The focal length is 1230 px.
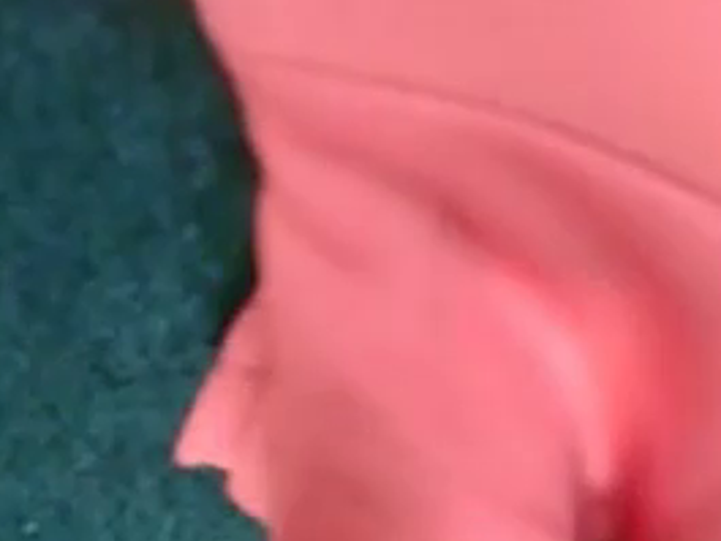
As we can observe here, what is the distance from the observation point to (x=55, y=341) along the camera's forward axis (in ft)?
0.39

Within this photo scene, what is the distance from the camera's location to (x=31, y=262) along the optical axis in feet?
0.38

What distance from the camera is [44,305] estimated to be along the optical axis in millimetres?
116

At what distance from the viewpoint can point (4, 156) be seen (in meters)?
0.11
